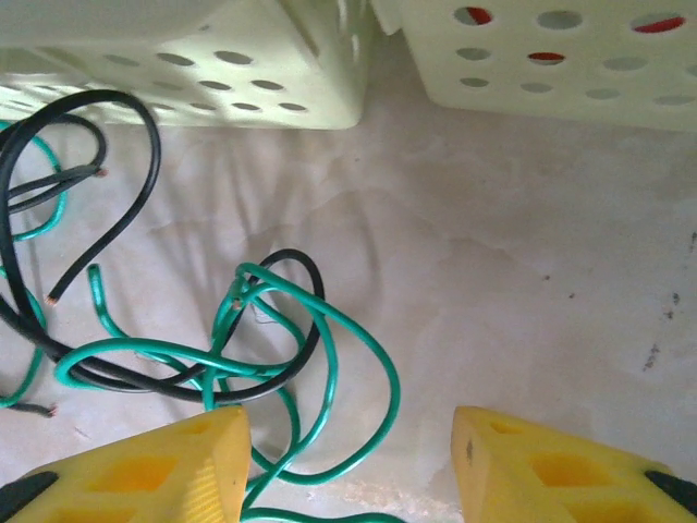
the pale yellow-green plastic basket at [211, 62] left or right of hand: left
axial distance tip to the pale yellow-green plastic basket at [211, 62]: 3 centimeters
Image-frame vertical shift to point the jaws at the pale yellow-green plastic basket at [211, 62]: up
